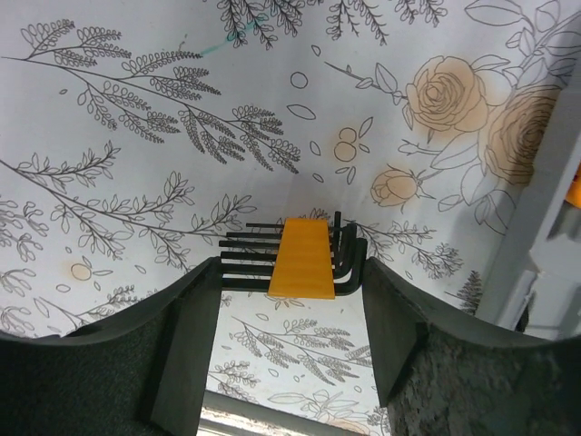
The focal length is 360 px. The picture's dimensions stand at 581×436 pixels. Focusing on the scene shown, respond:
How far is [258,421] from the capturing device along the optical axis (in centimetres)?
20.3

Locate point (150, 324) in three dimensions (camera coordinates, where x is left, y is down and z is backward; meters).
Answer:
(0.032, 0.023, -0.078)

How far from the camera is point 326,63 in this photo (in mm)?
128

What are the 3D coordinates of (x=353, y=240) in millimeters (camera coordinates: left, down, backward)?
(-24, 7, -141)

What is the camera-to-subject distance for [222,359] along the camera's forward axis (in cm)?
18.4

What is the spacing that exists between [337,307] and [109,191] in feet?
0.375

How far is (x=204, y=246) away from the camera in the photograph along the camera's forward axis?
0.157m

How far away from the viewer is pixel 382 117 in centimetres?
13.6

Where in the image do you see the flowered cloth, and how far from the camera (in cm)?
(137, 181), 14.5 cm

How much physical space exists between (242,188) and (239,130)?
24 mm

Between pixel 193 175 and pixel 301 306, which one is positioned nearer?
pixel 193 175

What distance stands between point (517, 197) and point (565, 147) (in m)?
0.032

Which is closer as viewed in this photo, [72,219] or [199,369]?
[199,369]

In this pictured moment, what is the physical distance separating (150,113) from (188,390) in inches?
3.87

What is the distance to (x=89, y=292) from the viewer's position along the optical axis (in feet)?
0.546

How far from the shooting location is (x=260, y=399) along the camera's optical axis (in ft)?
0.643

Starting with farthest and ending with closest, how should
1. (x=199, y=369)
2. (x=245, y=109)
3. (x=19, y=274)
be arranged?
(x=19, y=274) > (x=245, y=109) > (x=199, y=369)

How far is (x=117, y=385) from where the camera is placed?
0.200ft
